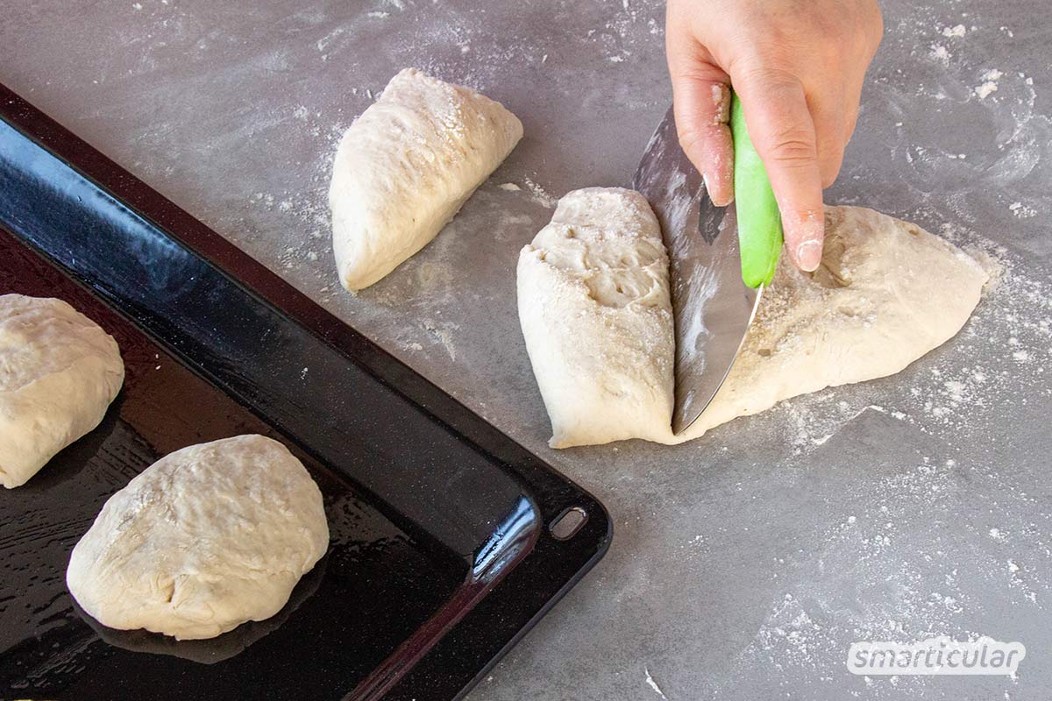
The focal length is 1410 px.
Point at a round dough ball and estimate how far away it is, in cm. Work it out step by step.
Location: (201, 541)
Opposite edges: (74, 597), (316, 490)
Size in pixels = √((316 - 74)² + (597 - 490)²) = 265 px
Real size ≈ 11.0 cm
Depth = focal length · real size / size in pixels = 1410 · 11.0 / 265 = 58.5 cm
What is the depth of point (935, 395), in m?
0.662
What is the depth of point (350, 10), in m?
0.843
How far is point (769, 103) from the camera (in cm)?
57.5
